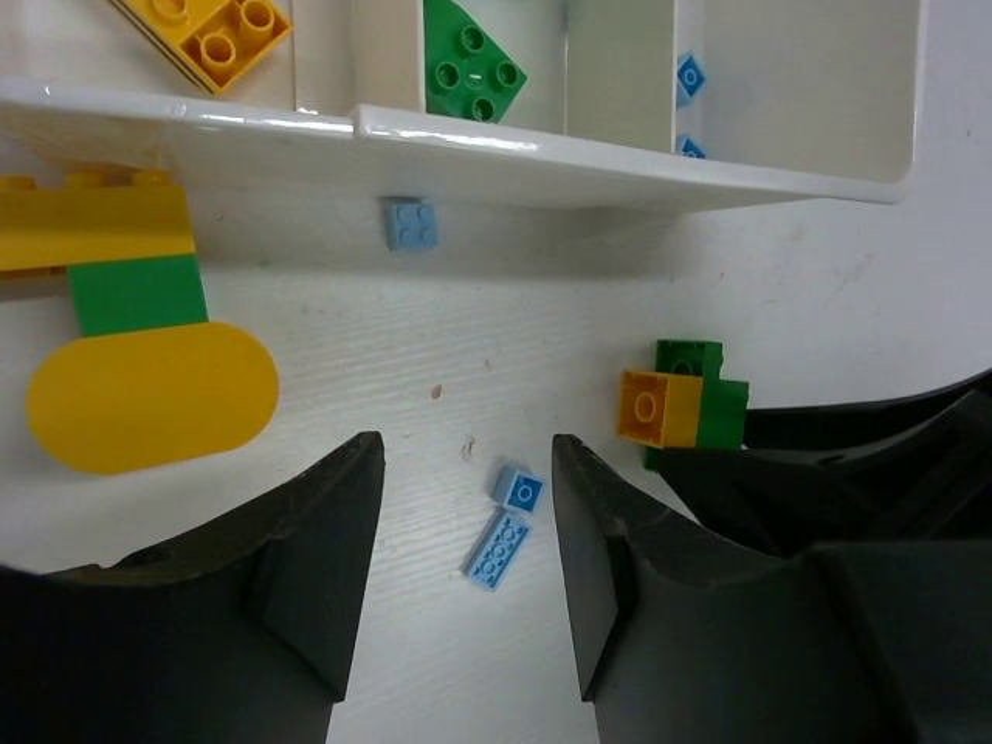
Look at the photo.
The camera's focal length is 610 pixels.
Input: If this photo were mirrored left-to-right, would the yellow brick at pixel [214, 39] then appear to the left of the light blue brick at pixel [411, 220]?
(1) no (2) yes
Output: (1) no
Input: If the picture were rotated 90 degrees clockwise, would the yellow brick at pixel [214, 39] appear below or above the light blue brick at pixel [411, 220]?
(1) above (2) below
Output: (1) above
